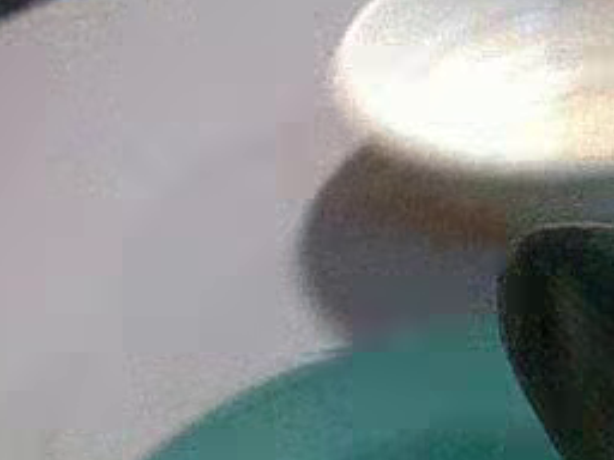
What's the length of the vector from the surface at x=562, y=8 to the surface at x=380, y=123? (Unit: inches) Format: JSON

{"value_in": 4.2}

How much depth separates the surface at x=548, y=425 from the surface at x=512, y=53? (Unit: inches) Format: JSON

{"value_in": 9.9}

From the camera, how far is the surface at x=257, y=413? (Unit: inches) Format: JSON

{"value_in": 9.8}

